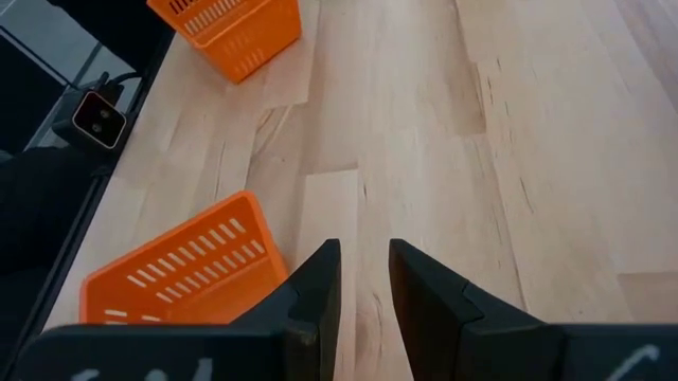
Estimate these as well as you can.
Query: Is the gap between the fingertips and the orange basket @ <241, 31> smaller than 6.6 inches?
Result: no
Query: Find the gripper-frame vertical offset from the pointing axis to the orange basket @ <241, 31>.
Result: 3.3 inches up
